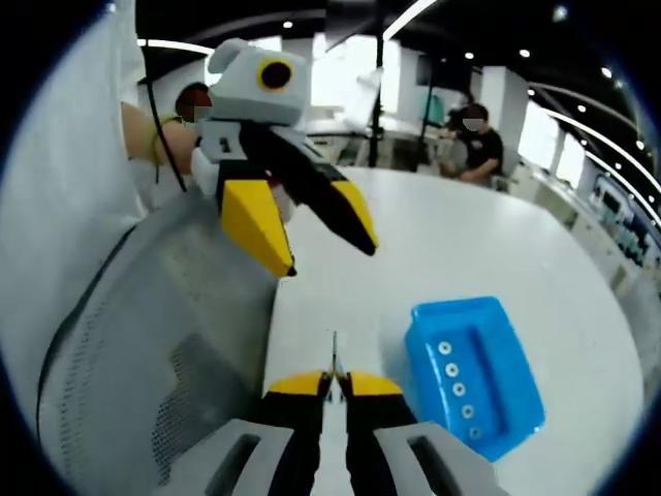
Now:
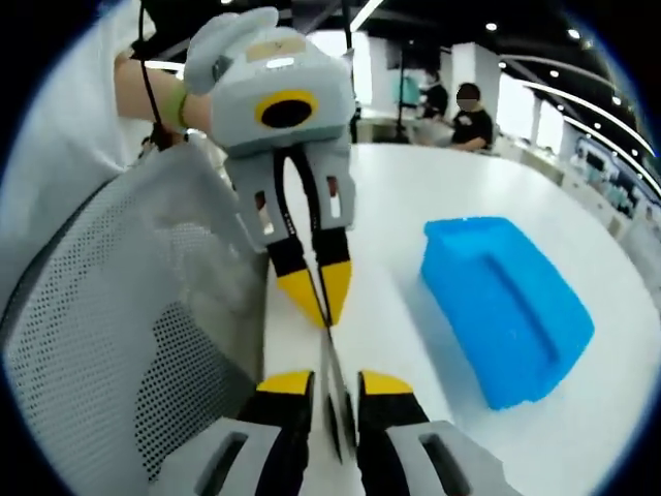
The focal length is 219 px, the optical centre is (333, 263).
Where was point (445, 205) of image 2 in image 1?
[447, 260]
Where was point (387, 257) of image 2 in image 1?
[378, 318]
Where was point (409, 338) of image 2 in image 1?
hidden
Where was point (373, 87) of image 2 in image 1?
[399, 100]
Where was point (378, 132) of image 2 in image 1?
[400, 146]
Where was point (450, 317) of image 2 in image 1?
[417, 385]
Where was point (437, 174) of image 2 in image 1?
[448, 217]
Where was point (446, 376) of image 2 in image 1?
hidden
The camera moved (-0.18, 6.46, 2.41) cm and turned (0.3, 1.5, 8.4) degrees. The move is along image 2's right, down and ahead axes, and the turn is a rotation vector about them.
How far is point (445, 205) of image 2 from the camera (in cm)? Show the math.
In image 1: (447, 260)
Lens distortion: too large to triangulate
Depth: about 31.6 cm
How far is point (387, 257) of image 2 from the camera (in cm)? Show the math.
In image 1: (378, 318)
Lens distortion: small
Without the rotation = (378, 318) rotated by (-0.3, -1.5, -8.4) degrees = (380, 312)
Shift in y = 312 - 257 = 55 px
Pixels from centre = 312 - 263 = 49 px
Depth = (focal length * move down - pixels from centre * move ahead) / shift = (219 * 6.46 - 49 * 2.41) / 55 = (1414.74 - 118.09) / 55 = 1296.65 / 55 = 23.6 cm
